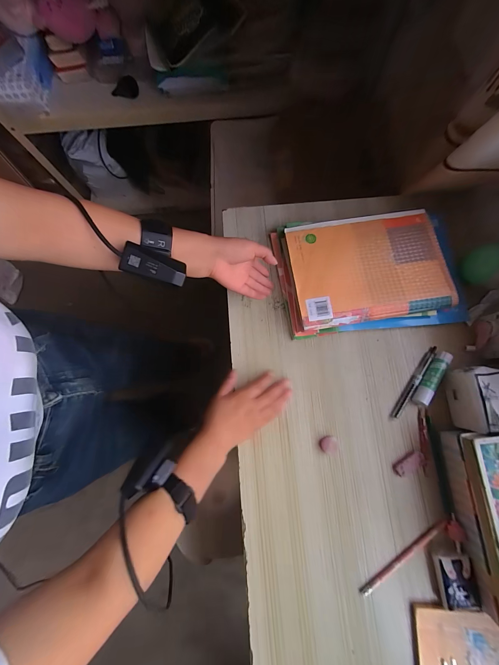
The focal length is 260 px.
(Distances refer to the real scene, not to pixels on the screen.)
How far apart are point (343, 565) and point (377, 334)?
0.37 metres

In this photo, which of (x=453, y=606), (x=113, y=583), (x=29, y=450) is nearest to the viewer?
(x=29, y=450)

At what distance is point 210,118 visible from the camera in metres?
0.99

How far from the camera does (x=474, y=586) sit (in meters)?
0.37

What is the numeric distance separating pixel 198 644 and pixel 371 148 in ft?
6.11

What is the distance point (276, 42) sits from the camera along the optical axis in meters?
0.86

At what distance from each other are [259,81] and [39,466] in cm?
124.0

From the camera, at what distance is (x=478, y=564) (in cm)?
36.5

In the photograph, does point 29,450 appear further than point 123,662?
No

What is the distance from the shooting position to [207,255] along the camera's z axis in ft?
1.15

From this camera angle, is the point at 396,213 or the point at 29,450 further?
the point at 396,213

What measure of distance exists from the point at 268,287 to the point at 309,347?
131mm

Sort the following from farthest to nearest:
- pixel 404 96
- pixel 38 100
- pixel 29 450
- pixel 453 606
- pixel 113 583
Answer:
pixel 38 100, pixel 404 96, pixel 453 606, pixel 113 583, pixel 29 450

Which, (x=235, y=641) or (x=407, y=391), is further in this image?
(x=235, y=641)

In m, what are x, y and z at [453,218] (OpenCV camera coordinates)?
(0.415, -0.232, 0.527)

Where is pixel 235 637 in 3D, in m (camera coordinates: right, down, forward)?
(-0.049, 1.065, 0.903)

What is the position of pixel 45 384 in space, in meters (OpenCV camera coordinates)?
(-0.267, 0.068, 0.339)

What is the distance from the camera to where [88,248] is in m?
0.29

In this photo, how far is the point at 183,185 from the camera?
4.449 feet

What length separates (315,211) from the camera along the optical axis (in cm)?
53.2

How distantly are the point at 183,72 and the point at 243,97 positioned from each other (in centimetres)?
21.8

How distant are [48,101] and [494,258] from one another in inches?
55.83

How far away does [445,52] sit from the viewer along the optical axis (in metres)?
0.61
